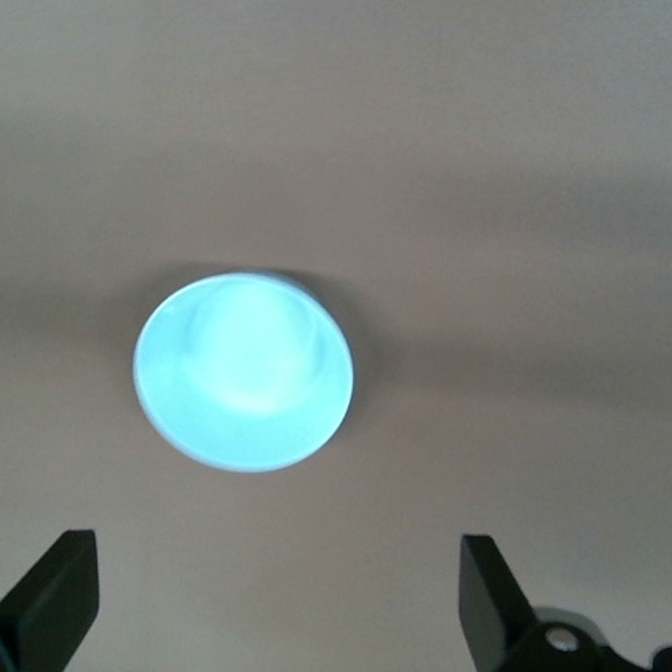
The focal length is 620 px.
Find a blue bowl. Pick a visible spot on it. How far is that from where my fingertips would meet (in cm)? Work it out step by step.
Where the fingertips would meet: at (284, 548), depth ~ 16.4 cm
Blue bowl: at (245, 369), depth ~ 38.3 cm
Forward = object depth - fingertip depth = 38.3 - 16.4 = 21.9 cm
Right of the fingertips ~ -3.9 cm
Down from the fingertips ~ -3.1 cm
Straight-line distance = sqrt(forward**2 + right**2 + down**2) = sqrt(21.9**2 + (-3.9)**2 + (-3.1)**2) = 22.5 cm
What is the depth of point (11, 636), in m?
0.113
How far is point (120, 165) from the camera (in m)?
0.341
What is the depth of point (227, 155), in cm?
33.6
